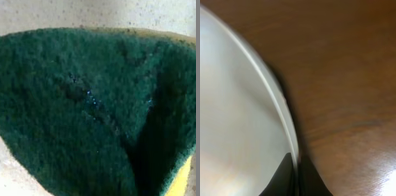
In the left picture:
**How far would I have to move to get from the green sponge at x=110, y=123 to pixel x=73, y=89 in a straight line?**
1.4 cm.

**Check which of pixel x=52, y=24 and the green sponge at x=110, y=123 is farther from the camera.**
Pixel x=52, y=24.

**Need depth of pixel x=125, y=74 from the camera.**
7.2 cm.

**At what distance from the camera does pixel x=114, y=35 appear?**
7.2 cm.

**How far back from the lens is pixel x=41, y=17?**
13.1 cm.

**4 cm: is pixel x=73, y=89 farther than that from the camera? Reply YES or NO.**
YES.

